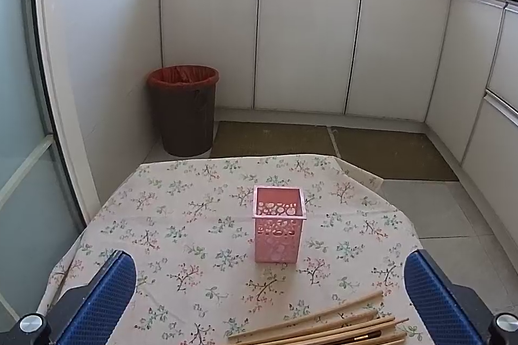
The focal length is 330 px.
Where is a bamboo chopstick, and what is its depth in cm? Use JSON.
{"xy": [374, 294], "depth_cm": 45.8}
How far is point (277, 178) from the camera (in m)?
0.695
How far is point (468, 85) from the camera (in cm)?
107.4
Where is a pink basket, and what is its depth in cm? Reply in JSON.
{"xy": [273, 239], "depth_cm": 48.3}
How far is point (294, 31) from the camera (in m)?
1.245
